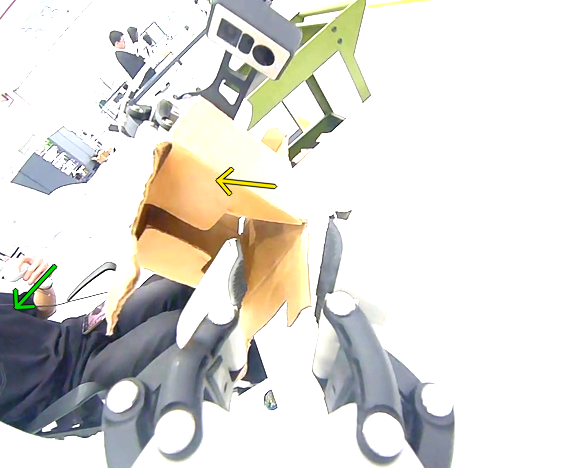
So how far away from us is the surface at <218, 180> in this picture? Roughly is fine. 0.13 meters
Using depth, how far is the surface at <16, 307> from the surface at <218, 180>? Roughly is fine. 1.06 meters
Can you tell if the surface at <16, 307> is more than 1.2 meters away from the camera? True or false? False
